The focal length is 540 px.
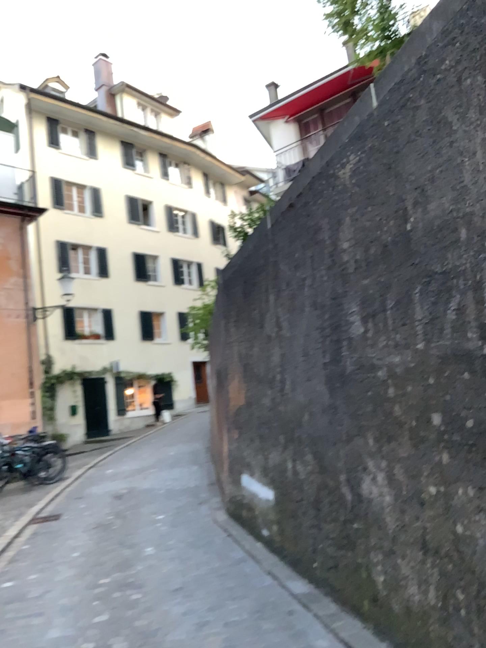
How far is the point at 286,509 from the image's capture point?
13.6 ft

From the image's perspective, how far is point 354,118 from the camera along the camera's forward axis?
127 inches

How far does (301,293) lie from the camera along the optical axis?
3938mm

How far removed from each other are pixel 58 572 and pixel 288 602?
7.11 feet

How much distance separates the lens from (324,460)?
3518 mm

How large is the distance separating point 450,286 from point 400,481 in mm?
1002

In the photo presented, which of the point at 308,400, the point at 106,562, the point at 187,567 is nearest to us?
the point at 308,400

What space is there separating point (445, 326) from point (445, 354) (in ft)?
0.40

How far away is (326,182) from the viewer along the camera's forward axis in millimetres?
3631

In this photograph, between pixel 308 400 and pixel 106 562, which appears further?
pixel 106 562

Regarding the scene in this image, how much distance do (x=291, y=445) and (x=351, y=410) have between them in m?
0.99

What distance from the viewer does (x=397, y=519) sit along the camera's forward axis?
2695 millimetres

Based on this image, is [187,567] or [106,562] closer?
[187,567]

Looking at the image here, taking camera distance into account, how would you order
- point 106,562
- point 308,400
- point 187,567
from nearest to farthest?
point 308,400
point 187,567
point 106,562

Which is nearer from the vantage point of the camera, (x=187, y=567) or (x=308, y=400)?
(x=308, y=400)

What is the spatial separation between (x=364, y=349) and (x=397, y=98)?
134 cm

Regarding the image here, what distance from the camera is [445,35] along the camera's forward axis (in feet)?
7.95

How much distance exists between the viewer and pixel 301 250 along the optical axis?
399 cm

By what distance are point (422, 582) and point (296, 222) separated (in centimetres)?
256

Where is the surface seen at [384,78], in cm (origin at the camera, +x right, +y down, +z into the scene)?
(77, -129, 294)

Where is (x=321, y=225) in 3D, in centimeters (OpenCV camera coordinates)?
(54, -62, 368)

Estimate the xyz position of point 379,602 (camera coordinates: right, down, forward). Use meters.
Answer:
(0.72, 1.48, 2.83)

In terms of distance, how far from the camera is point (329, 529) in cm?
342
